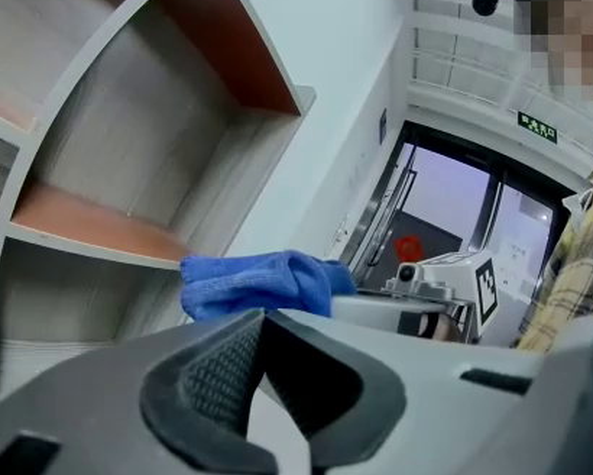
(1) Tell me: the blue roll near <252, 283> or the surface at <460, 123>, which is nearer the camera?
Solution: blue roll near <252, 283>
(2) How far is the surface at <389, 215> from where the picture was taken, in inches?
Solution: 94.5
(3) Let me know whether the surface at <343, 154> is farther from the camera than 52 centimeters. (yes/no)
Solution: yes
